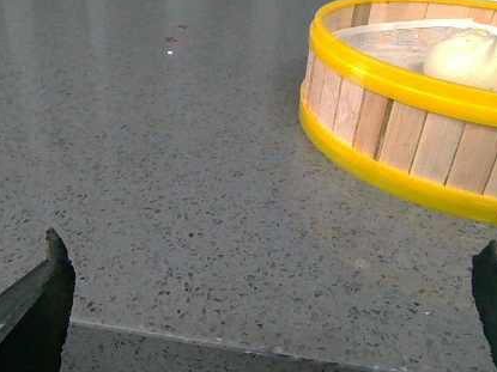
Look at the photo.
remaining TCP advance to the bun at (474, 59)? Report lengths in millimetres. Digits only.
Answer:
211
Which way should I jog the tool to line it up with the bun at (474, 59), left or right?
Answer:
right
